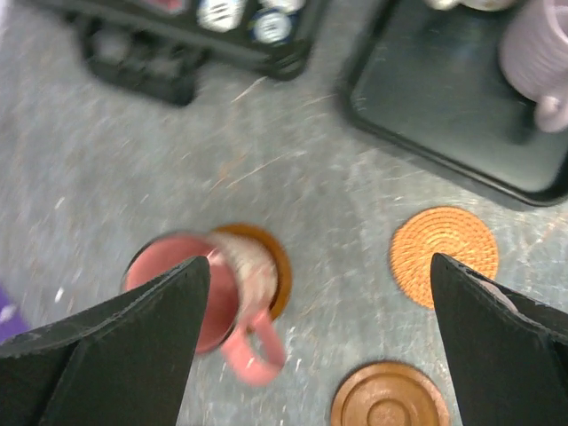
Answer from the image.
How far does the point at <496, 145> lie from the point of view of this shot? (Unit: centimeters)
35.2 centimeters
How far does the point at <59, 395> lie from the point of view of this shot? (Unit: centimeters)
6.9 centimeters
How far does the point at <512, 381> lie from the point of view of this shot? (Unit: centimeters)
7.9 centimeters
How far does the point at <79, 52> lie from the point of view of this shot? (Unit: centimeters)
41.5 centimeters
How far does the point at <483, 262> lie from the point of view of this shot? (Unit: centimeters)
34.1 centimeters
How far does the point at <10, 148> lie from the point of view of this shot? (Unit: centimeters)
45.3 centimeters
